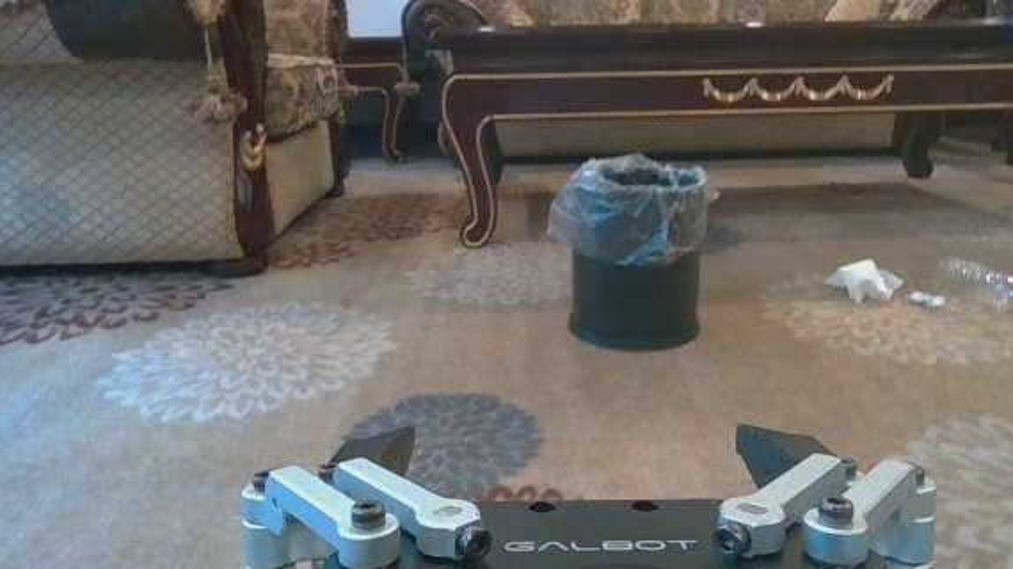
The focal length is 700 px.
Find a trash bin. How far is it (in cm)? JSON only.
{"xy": [631, 216], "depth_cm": 106.1}
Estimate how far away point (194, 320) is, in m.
1.29
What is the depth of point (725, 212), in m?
2.03
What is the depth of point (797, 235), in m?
1.77
